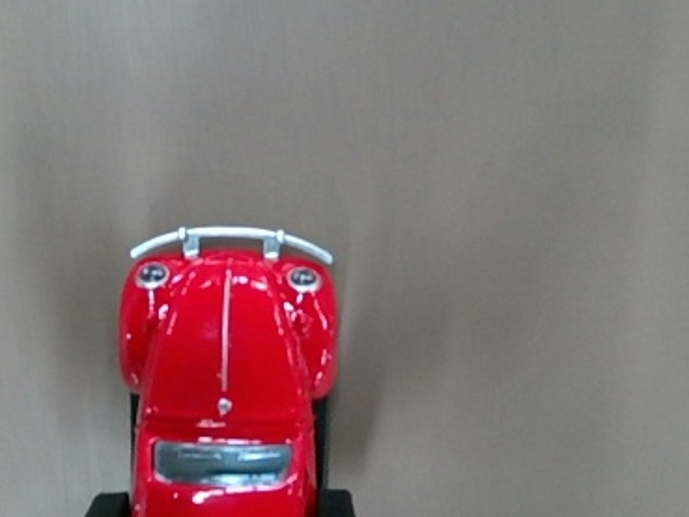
Input: Out of point 299,273 and point 518,374, which is closer in?
Output: point 299,273
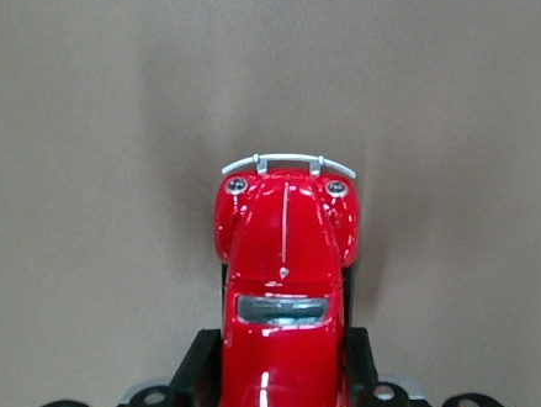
Input: Out of the red beetle toy at 285,317 and point 51,111, which is closer in?
Output: red beetle toy at 285,317
